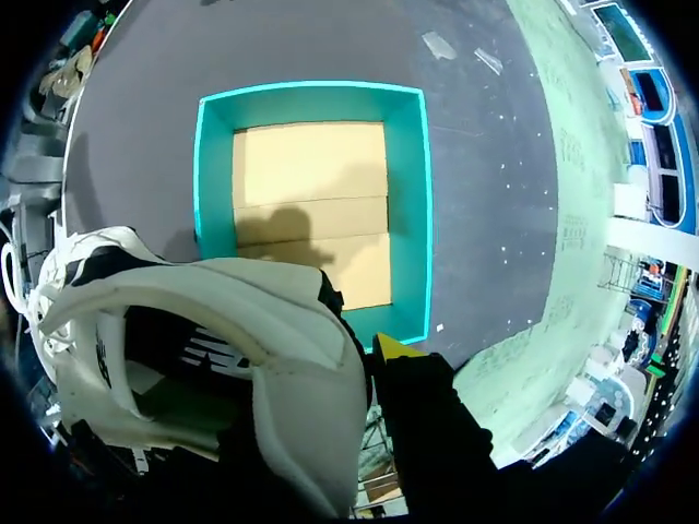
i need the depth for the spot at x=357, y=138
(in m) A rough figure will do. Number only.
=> 0.38
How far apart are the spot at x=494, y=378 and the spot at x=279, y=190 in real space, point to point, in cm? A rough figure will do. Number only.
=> 249
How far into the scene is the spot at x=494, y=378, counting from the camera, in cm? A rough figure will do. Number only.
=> 176
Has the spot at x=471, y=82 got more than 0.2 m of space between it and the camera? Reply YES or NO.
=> YES
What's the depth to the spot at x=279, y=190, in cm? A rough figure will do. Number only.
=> 37
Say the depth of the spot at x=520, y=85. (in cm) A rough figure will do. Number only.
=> 43
